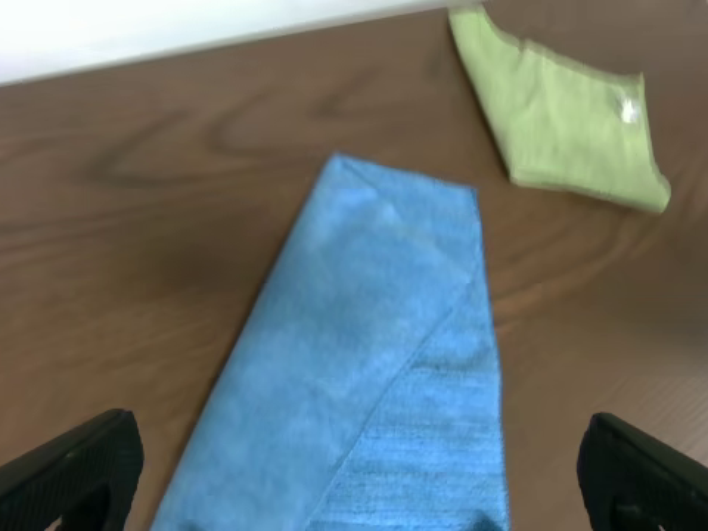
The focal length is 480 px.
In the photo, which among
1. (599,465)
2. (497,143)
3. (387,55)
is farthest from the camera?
(387,55)

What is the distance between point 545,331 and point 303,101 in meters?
0.282

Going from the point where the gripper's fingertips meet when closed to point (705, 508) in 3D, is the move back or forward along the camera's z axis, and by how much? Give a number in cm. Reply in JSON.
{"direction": "back", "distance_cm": 3.5}

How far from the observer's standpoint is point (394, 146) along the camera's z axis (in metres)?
0.425

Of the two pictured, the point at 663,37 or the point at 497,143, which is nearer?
the point at 497,143

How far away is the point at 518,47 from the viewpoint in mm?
515

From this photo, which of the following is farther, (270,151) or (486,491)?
(270,151)

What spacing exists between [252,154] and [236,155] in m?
0.013

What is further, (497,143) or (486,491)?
(497,143)

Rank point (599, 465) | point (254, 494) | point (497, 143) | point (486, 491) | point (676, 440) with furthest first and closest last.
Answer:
point (497, 143)
point (676, 440)
point (486, 491)
point (254, 494)
point (599, 465)

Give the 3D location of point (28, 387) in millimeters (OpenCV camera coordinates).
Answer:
(-191, 72, 280)

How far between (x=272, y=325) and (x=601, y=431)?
250 millimetres

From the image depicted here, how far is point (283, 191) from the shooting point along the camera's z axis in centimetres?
37.9

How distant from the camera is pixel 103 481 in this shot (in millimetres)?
84

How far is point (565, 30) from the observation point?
56.4 centimetres

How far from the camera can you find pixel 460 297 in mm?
370

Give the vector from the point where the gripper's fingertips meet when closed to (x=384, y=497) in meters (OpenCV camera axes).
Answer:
(0.019, 0.110, 0.200)

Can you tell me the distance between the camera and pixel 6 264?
12.09 inches

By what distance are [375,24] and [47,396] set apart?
438mm

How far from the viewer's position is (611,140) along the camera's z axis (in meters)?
0.477

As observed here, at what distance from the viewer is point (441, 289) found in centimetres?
36.8

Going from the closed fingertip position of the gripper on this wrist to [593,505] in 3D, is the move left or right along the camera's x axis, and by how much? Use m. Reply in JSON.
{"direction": "right", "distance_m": 0.046}

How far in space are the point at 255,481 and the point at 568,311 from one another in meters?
0.272

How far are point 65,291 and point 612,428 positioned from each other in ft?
1.060

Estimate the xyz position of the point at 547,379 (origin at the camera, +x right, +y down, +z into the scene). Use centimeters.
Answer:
(14.6, 8.6, 35.9)

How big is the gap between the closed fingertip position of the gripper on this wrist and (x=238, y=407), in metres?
0.210

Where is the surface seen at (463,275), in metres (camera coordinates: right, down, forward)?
(0.087, 0.008, 0.379)
